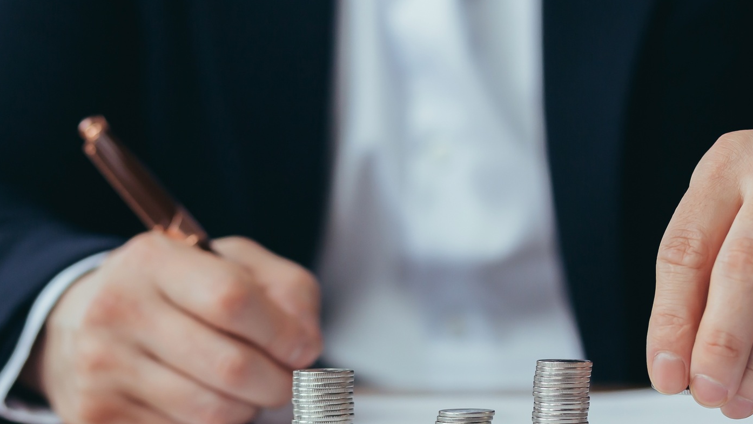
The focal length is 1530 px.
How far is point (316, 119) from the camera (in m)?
0.783
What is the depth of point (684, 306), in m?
0.464
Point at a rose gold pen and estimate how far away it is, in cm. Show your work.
Pixel: (138, 184)
Edge pixels: (79, 123), (204, 249)
Size in the image = sqrt((204 - 79)^2 + (249 - 123)^2) = 177 px
Actual size: about 7.0 cm
Depth = focal length * actual size / size in the image = 1530 * 7.0 / 177 = 60.5 cm
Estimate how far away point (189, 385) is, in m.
0.561
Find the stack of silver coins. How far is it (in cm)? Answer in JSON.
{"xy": [560, 412], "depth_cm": 47.6}
